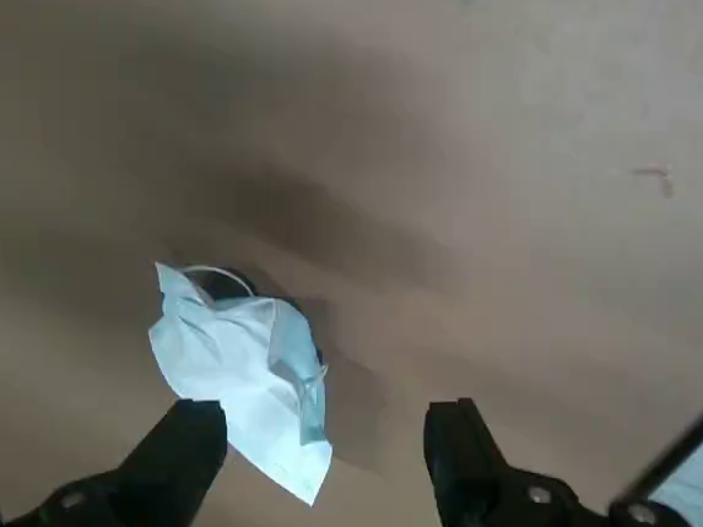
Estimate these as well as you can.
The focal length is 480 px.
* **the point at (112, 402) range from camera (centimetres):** 37
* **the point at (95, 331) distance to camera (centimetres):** 35
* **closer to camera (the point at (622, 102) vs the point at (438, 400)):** point at (622, 102)
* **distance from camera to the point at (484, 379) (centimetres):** 30
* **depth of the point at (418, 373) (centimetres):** 31
